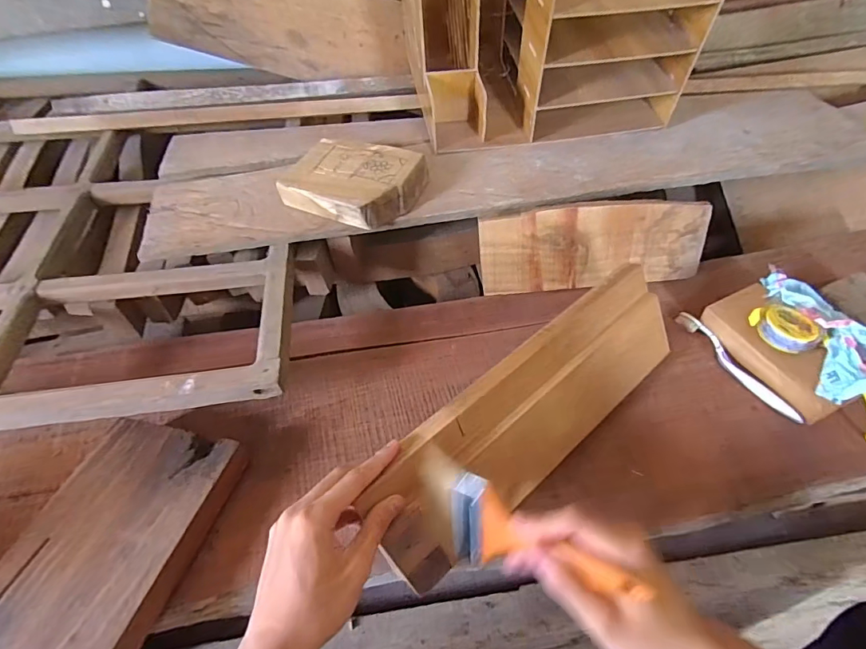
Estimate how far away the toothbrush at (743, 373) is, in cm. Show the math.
Opposite edges: (679, 313), (797, 424)
True size across the view ~ 20.3 cm
Apparent size = sqrt((797 - 679)**2 + (424 - 313)**2) = 162 px
Focal length ~ 450 px
Depth = focal length * true size / apparent size = 450 * 20.3 / 162 = 56.4 cm
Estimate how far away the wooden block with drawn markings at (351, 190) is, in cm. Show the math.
Opposite edges: (291, 166), (419, 198)
True size across the view ~ 18.2 cm
Apparent size = sqrt((419 - 291)**2 + (198 - 166)**2) = 132 px
Depth = focal length * true size / apparent size = 450 * 18.2 / 132 = 62.0 cm
